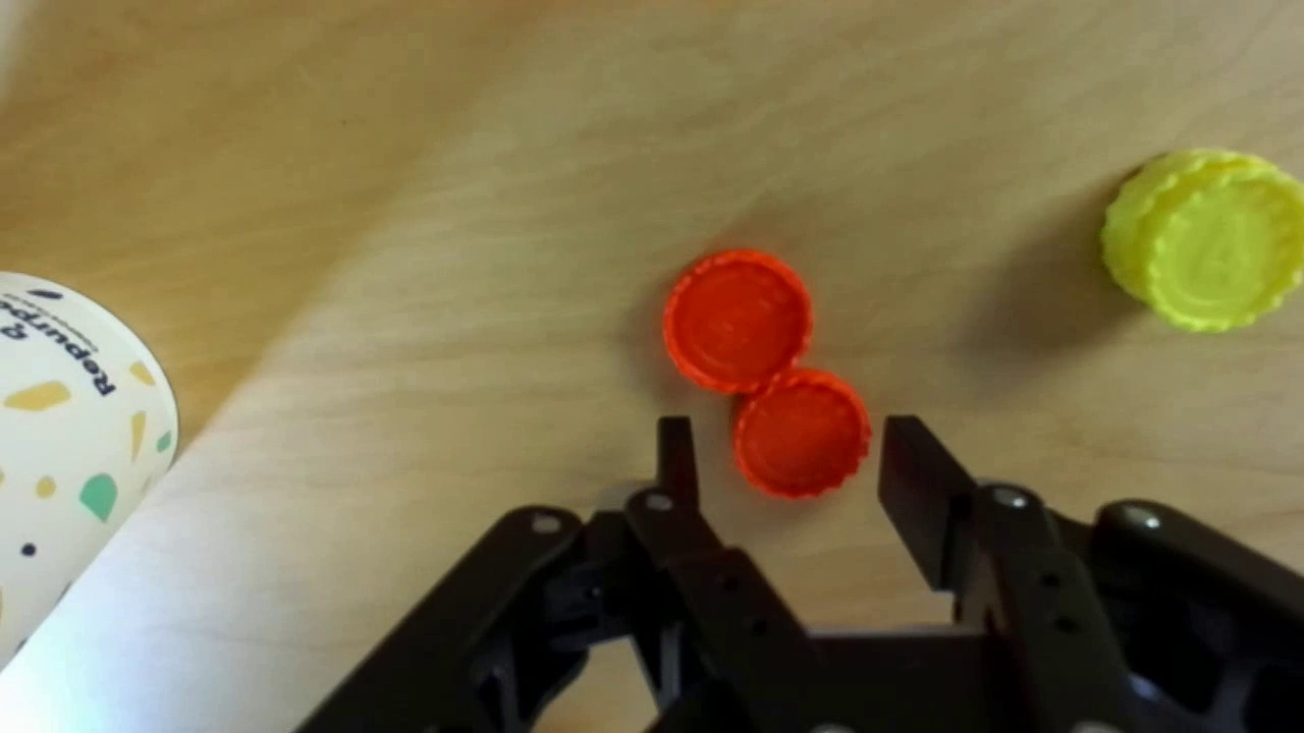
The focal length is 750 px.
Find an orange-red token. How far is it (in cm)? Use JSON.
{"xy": [736, 324], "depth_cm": 15.8}
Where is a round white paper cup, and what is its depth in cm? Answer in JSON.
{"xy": [88, 403], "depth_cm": 14.6}
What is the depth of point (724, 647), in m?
0.085
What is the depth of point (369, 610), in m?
0.200
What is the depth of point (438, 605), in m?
0.099
